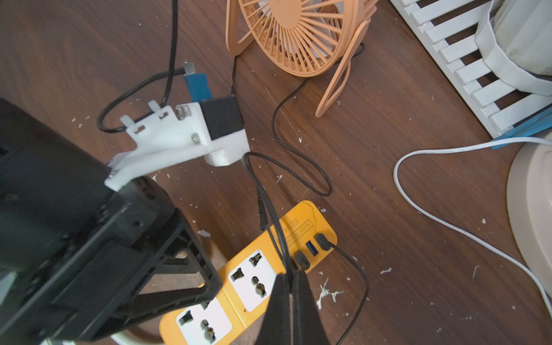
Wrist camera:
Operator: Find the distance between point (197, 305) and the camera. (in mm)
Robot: 154 mm
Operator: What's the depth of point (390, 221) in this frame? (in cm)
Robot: 20.5 cm
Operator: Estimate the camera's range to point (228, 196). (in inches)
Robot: 8.3 in
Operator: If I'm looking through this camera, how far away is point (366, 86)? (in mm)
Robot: 243 mm
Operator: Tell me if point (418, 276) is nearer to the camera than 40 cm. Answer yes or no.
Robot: Yes
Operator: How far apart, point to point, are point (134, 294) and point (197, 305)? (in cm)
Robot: 6.2 cm
